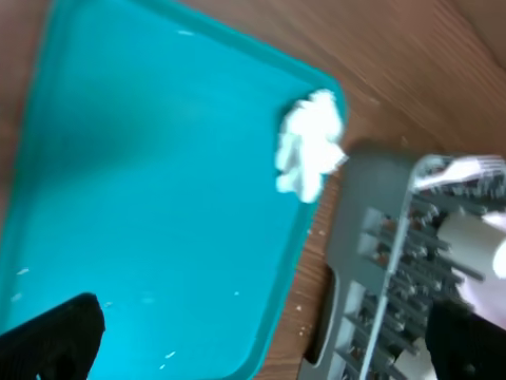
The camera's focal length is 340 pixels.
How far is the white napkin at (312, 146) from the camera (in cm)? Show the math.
Physical size ≈ 7.0 cm
Edge pixels: (278, 146), (338, 146)
Apparent size = 338 − 278 = 60 px
Distance = focal length × physical size / apparent size = 340 × 7.0 / 60 = 39.7 cm
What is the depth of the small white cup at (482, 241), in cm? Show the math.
Physical size ≈ 6.3 cm
Edge pixels: (470, 267), (490, 225)
Apparent size = √((490 − 470)² + (267 − 225)²) = 47 px
Distance = focal length × physical size / apparent size = 340 × 6.3 / 47 = 45.6 cm
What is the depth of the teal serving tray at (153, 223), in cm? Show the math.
Physical size ≈ 30.4 cm
Edge pixels: (17, 160), (305, 237)
Apparent size = √((305 − 17)² + (237 − 160)²) = 298 px
Distance = focal length × physical size / apparent size = 340 × 30.4 / 298 = 34.7 cm
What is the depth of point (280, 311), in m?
0.440
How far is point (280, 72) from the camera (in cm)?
36.9
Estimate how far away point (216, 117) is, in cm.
35.1
